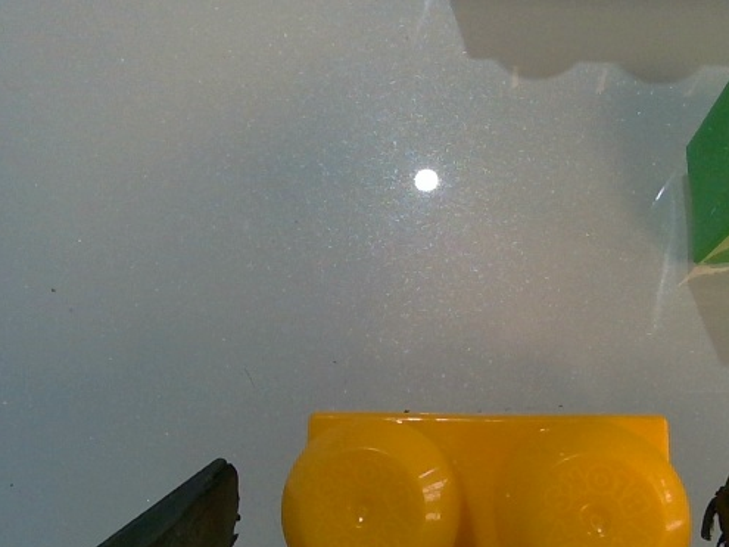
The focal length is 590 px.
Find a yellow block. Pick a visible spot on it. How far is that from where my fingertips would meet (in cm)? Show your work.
Where the fingertips would meet: pixel (472, 485), depth ≈ 10.2 cm
Yellow block: pixel (555, 509), depth ≈ 7.5 cm
Ahead = object depth - fingertip depth = 7.5 - 10.2 = -2.7 cm
Right of the fingertips ≈ 0.8 cm
Down from the fingertips ≈ -0.2 cm
Straight-line distance = sqrt(ahead^2 + right^2 + down^2) = sqrt((-2.7)^2 + 0.8^2 + (-0.2)^2) = 2.8 cm
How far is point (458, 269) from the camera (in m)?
0.149
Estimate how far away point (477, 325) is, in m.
0.146
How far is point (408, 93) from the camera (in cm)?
16.0
